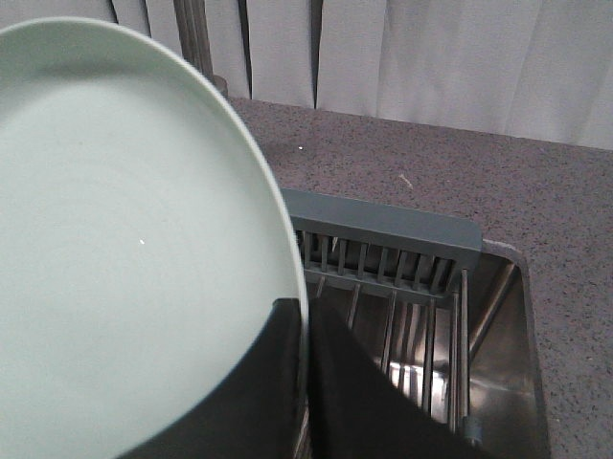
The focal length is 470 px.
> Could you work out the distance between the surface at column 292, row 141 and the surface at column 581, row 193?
~29.1 centimeters
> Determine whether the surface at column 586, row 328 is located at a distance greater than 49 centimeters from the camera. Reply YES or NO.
NO
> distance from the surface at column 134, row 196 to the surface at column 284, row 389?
~10.6 centimeters
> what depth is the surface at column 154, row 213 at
~15.8 centimeters
